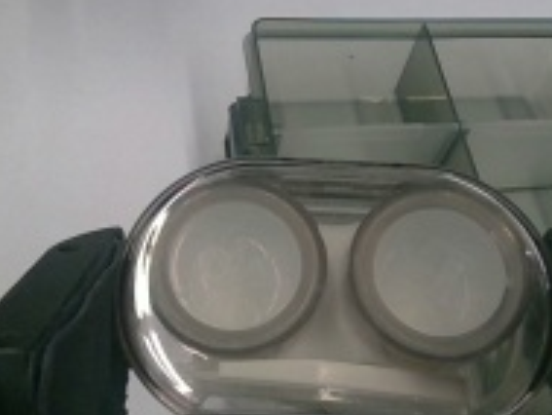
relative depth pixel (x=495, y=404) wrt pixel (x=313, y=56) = -156 mm
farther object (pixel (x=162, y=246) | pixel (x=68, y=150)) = pixel (x=68, y=150)
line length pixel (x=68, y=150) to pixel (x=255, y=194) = 168 mm
